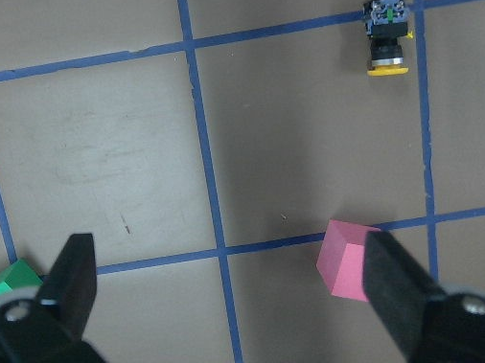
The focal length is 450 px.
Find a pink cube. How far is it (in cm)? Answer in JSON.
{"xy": [340, 257], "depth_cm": 44.7}
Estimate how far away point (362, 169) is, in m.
0.491
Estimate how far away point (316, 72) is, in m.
0.469
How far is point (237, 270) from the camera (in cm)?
51.6
